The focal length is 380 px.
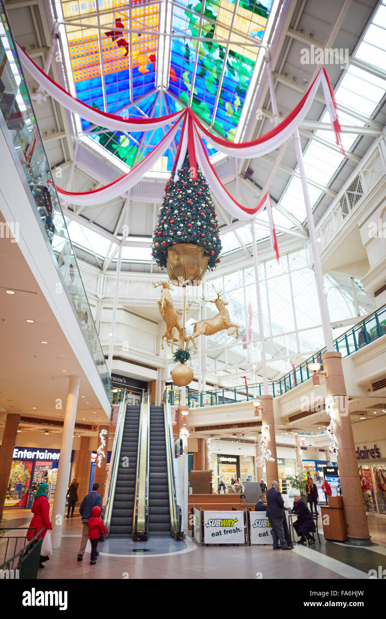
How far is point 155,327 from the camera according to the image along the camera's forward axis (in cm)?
2894

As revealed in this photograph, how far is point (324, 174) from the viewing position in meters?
17.9

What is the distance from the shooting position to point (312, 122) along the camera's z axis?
14164mm

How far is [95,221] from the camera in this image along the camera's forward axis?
2392 cm

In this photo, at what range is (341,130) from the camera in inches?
521

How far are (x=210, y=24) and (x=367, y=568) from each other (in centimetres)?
1776

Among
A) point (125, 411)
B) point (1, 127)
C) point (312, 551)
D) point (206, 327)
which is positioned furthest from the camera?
point (125, 411)

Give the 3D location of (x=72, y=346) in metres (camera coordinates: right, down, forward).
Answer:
(-2.56, 0.79, 8.16)

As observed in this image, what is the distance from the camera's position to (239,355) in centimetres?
3103

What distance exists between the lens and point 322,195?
762 inches

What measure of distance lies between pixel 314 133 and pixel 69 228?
15131 millimetres

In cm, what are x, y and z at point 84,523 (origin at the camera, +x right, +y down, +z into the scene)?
(-196, 387, 692)

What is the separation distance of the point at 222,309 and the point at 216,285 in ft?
47.7

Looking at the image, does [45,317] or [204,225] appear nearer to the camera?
[45,317]

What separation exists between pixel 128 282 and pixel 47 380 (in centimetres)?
1641

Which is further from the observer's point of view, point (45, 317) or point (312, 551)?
point (312, 551)

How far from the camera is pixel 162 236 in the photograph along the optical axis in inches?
389

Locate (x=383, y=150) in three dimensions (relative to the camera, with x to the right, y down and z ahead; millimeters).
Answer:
(6569, -5478, 13211)

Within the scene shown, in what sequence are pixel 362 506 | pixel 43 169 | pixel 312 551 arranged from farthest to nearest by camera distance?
pixel 362 506 > pixel 312 551 > pixel 43 169

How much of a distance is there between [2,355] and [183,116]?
7.71 m

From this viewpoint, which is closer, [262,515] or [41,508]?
[41,508]

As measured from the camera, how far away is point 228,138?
20078mm

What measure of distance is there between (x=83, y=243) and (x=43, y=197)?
20.9 m
